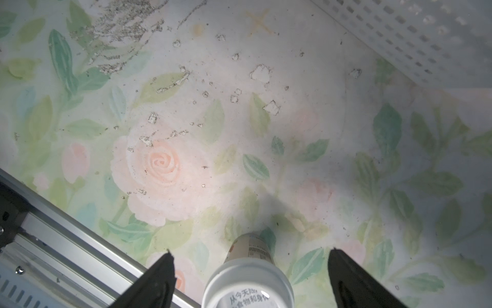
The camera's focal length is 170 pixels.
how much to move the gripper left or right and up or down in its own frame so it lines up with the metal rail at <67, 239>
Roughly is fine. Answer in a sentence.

Shift 22 cm to the left and 8 cm down.

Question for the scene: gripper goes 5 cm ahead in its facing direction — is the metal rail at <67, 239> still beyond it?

yep

